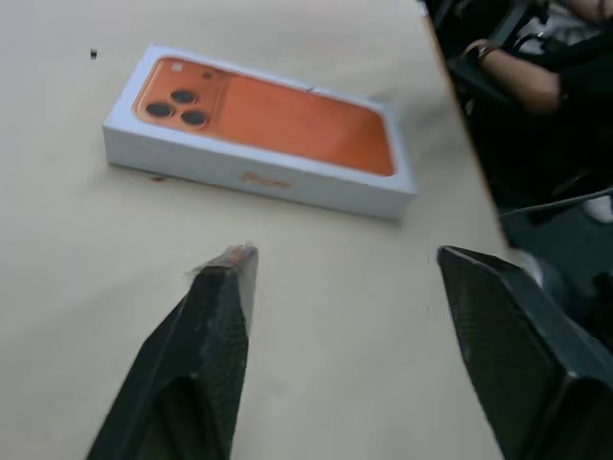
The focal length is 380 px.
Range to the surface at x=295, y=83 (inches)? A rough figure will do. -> ~10 inches
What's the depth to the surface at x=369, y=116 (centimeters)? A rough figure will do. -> ~26 centimeters
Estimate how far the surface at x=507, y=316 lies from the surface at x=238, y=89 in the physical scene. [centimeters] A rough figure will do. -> ~20 centimeters
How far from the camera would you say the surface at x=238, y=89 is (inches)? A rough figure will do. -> ~9 inches
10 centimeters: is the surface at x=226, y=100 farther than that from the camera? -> yes
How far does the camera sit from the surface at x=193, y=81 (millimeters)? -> ~219 millimeters
